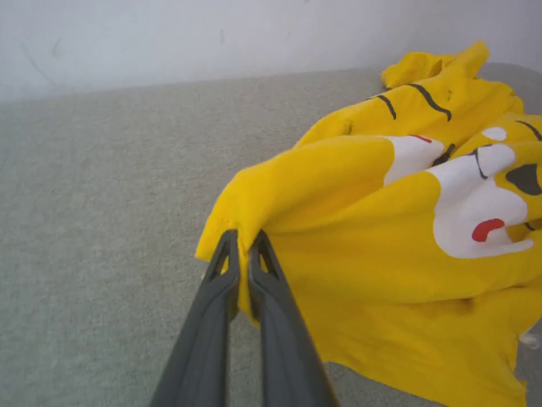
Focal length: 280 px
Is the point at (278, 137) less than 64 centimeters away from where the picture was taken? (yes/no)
Yes
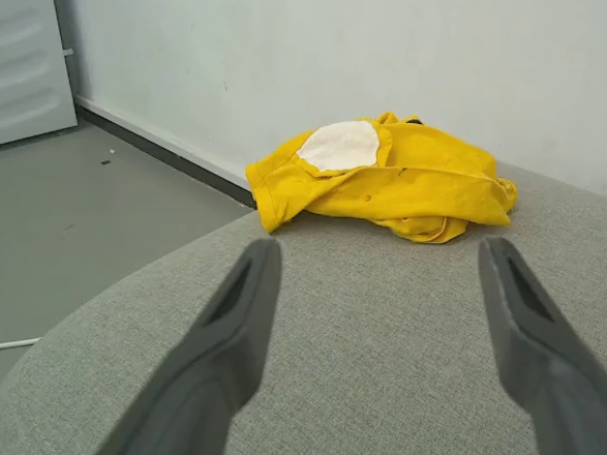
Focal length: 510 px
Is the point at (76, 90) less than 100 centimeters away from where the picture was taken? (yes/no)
No
